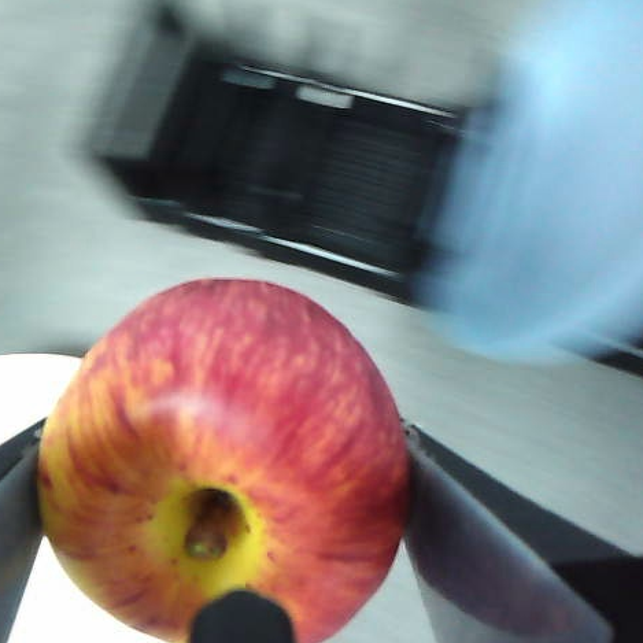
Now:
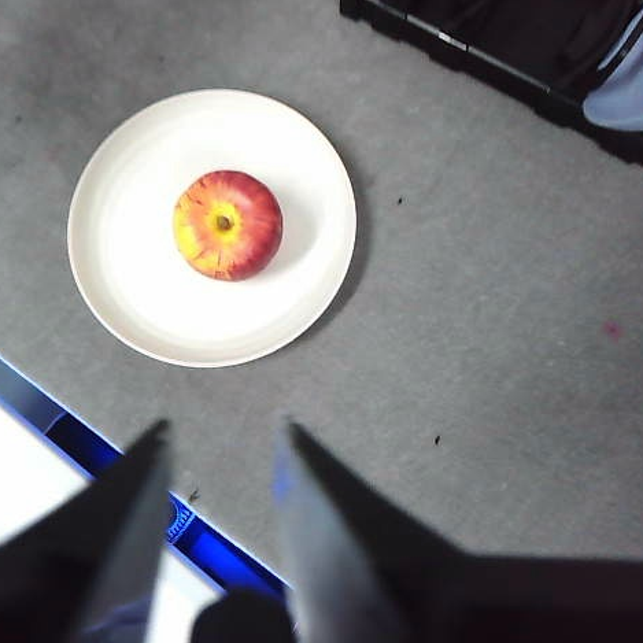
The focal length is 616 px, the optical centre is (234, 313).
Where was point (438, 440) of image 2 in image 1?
out of view
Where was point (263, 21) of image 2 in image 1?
[47, 242]
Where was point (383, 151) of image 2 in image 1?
hidden
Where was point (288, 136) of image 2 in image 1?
hidden
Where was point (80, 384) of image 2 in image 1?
out of view
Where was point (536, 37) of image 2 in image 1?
[360, 201]
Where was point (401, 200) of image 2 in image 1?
hidden
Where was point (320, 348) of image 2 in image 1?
out of view
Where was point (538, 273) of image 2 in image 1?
hidden
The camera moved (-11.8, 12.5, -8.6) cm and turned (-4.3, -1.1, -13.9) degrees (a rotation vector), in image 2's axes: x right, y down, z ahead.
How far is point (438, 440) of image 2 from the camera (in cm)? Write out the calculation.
Same point in image 1: out of view, so can't triangulate
Estimated depth: about 39.8 cm
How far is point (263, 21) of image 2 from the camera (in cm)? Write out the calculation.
Same point in image 1: (47, 242)
Lens distortion: small
Without the rotation = (47, 242) rotated by (4.3, 1.1, 13.9) degrees = (85, 154)
Shift in x = 85 - 263 = -178 px
Pixels from centre = 85 - 234 = -149 px
Depth = (focal length * move right - pixels from centre * move ahead) / shift = (616 * (-11.8) - (-149) * (-8.6)) / (-178) = (-7268.8 - 1281.4) / (-178) = -8550.2 / (-178) = 48.0 cm
